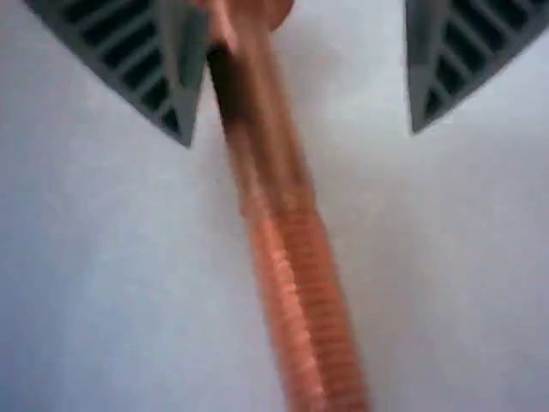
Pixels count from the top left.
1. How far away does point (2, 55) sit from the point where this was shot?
Relative to the camera, point (2, 55) sits at a depth of 0.121 m.
